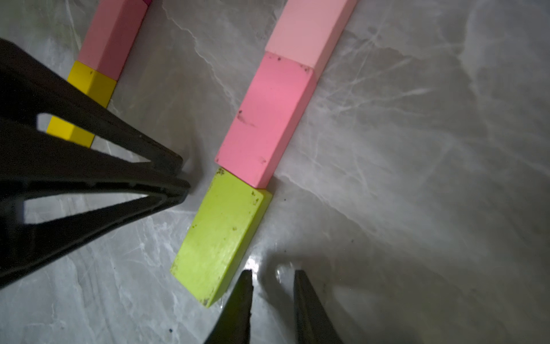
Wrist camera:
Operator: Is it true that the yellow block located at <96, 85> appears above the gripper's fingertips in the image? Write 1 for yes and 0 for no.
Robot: 1
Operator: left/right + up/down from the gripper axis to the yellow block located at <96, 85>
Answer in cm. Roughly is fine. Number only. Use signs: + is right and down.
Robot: [-13, -8]
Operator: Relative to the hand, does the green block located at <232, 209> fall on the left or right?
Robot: left
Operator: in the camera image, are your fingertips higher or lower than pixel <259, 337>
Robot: higher
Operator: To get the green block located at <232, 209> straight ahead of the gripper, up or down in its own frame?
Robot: up
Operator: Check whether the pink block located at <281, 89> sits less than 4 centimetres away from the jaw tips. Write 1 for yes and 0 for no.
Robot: 0
